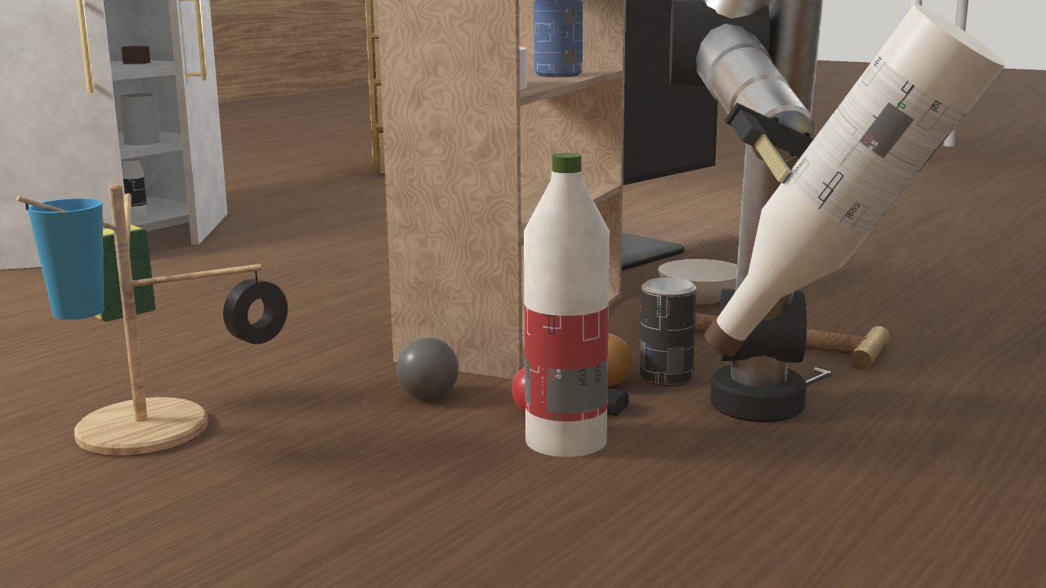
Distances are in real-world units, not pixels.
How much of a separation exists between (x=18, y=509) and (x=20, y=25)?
3.422 feet

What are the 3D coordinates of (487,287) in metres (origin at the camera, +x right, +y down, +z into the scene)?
(-0.044, -0.009, 1.387)

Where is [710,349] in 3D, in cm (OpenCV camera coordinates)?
(25.0, 7.4, 150.9)

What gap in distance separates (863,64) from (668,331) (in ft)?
15.340

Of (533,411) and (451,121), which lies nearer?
(533,411)

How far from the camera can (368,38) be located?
2741 mm

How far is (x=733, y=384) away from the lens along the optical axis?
1286 millimetres

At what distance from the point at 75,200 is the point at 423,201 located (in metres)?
0.407

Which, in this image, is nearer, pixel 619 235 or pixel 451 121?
pixel 451 121

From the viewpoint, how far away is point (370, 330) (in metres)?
1.600

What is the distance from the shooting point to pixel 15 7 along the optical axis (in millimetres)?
1825

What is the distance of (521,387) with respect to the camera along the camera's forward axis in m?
1.270

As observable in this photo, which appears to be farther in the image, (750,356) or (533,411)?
(750,356)

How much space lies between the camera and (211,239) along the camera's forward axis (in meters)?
2.139

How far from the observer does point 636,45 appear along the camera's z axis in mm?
1931

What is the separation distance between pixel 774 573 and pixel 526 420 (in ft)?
1.128

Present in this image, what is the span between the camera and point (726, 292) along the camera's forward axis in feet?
4.181
